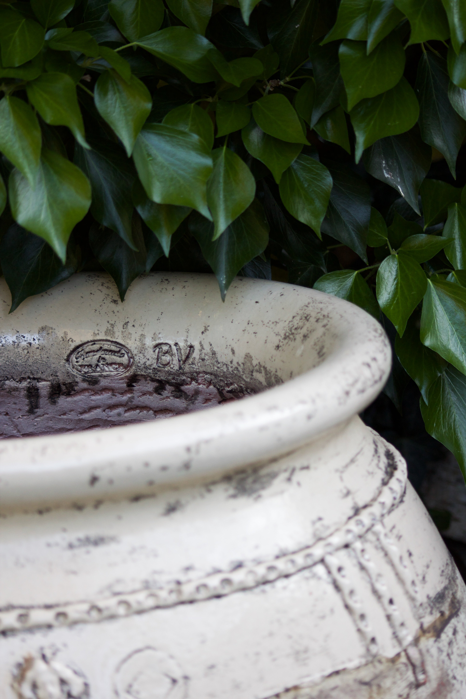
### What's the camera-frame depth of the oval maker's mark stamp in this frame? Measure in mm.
Approx. 733 millimeters.

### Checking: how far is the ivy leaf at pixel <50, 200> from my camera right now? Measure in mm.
Approx. 548 millimeters.

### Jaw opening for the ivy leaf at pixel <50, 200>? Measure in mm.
Approx. 53 millimeters.

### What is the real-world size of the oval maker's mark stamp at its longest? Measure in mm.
Approx. 58 millimeters.

